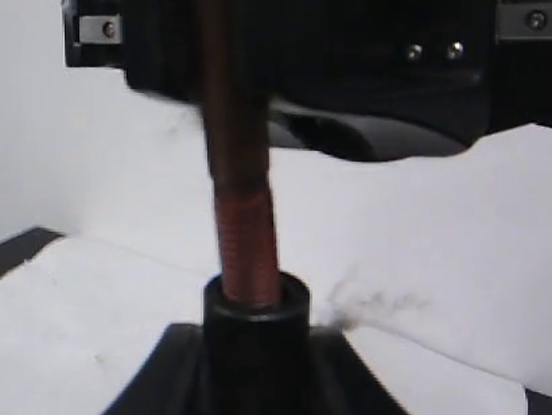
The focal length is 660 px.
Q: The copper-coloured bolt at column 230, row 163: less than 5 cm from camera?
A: no
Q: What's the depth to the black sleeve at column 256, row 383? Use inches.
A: Somewhere near 4.1 in.
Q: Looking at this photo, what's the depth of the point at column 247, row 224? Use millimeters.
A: 100 mm or so.
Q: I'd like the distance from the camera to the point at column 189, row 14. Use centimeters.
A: I'd estimate 9.2 cm.
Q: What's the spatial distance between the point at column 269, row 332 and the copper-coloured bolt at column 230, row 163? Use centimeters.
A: Close to 2.7 cm.
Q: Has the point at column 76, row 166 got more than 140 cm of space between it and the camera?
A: no
